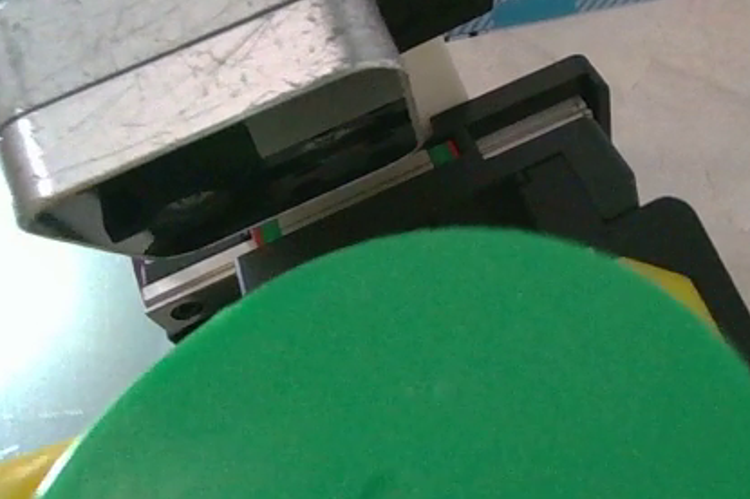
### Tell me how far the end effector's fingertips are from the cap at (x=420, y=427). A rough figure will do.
Something like 0.05 meters.

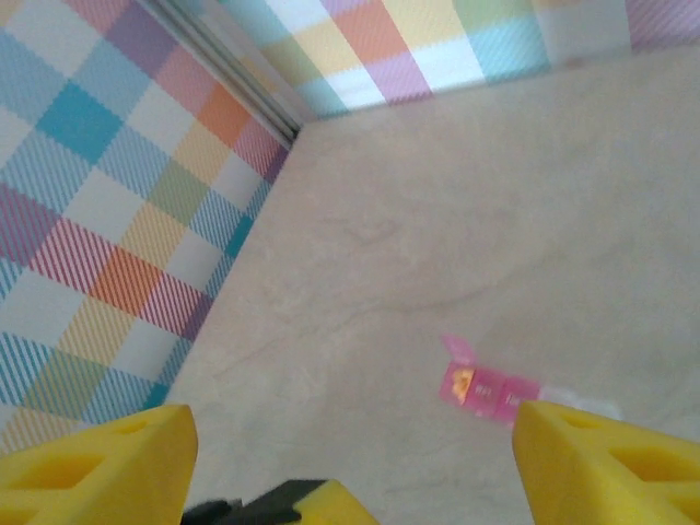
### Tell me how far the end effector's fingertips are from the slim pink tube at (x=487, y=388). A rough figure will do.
Something like 0.32 meters.

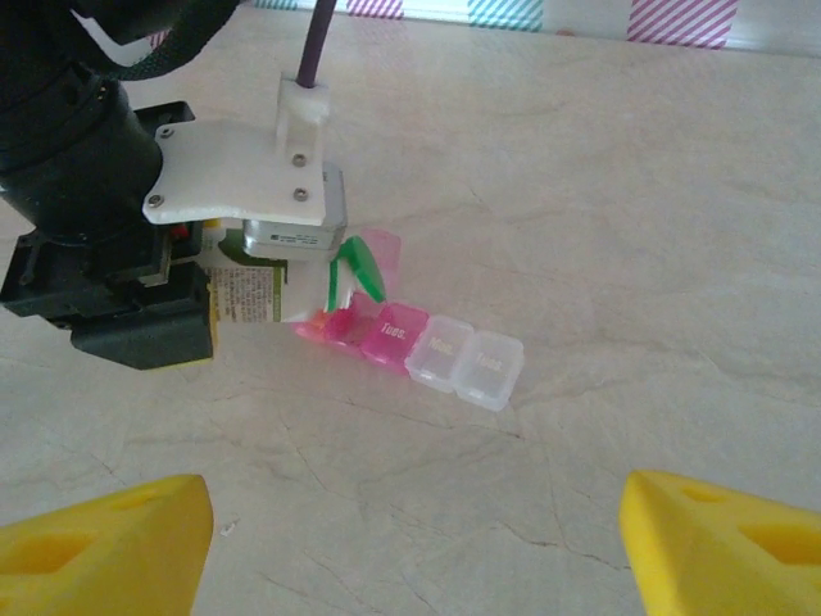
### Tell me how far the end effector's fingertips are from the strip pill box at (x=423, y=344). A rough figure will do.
Something like 0.19 meters.

